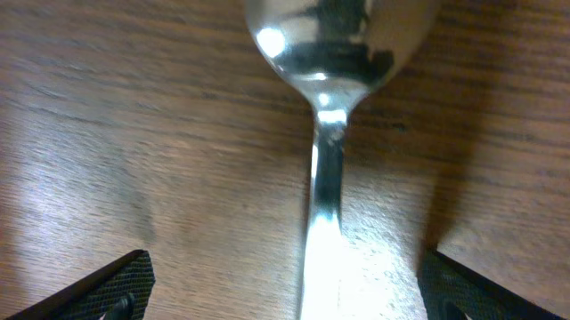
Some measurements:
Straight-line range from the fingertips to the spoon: 0.069 m.
